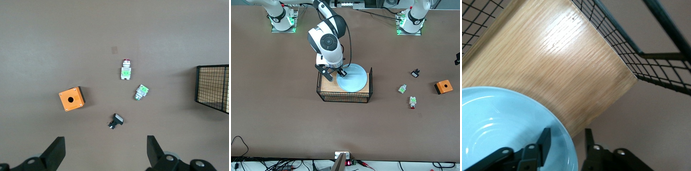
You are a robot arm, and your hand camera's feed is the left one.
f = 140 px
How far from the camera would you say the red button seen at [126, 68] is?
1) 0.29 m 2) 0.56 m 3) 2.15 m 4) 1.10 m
2) 0.56 m
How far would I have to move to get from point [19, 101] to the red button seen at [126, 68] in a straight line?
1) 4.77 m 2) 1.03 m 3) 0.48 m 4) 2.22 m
3) 0.48 m
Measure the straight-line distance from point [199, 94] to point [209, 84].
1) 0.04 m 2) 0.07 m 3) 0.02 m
2) 0.07 m
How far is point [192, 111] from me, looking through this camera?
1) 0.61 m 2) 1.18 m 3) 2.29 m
1) 0.61 m
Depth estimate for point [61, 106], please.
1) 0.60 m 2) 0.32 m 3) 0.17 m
1) 0.60 m
